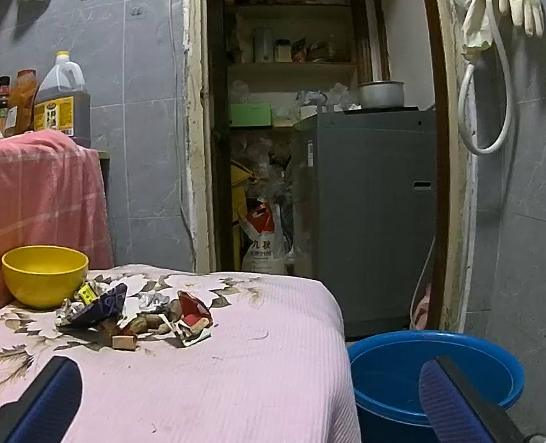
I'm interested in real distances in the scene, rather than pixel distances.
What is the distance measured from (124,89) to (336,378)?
867mm

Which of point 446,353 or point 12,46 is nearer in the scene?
point 446,353

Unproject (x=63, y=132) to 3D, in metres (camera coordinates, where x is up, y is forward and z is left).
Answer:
(0.203, 0.763, 0.455)

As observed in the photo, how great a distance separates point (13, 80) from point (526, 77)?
1370 millimetres

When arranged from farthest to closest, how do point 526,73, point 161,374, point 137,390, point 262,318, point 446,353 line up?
point 526,73 → point 446,353 → point 262,318 → point 161,374 → point 137,390

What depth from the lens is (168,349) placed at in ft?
1.276

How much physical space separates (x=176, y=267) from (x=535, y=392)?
990 millimetres

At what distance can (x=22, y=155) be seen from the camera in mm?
528

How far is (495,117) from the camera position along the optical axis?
0.935m

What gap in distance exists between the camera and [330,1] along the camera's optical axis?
2086 mm

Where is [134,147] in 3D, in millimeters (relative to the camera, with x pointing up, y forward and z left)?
(191, 935, 346)

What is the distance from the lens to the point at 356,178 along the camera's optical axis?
1342 mm

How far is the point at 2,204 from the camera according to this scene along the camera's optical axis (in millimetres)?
480

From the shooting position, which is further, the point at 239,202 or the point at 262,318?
the point at 239,202

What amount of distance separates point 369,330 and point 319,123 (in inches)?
31.28

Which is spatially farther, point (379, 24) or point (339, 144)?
point (379, 24)

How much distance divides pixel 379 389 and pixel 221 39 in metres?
1.669

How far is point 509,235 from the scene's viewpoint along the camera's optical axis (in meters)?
0.944

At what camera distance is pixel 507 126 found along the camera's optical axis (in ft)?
2.803

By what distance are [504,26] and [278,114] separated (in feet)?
4.923

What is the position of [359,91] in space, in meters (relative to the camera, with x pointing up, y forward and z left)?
(0.538, 1.541, -0.360)

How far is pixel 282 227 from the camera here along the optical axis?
1.950 m

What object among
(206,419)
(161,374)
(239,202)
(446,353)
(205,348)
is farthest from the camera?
(239,202)
